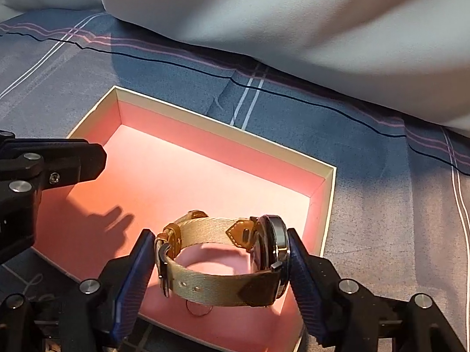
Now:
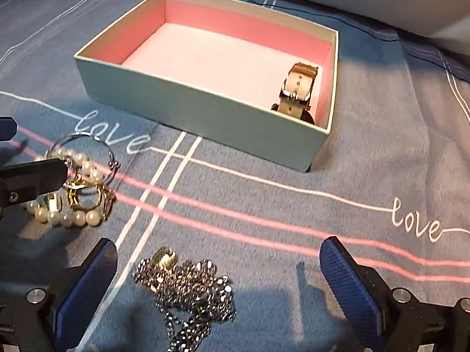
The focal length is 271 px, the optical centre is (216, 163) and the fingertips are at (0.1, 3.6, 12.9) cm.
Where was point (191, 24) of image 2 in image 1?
[151, 132]
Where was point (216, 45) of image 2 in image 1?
[181, 170]
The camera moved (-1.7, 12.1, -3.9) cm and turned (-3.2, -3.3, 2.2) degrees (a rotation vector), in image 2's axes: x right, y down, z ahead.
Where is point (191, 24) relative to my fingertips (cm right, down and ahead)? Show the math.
Same point in image 1: (151, 132)
Lens distortion: too large to triangulate
Depth ≈ 28.7 cm
Right of the camera ≈ -3.0 cm
Down from the camera ≈ -16.3 cm
Offset = (right, down, depth) - fingertips = (-3.0, -16.3, 28.7) - (0.1, 3.6, 12.9) = (-3.1, -19.9, 15.8) cm
Between the fingers? no
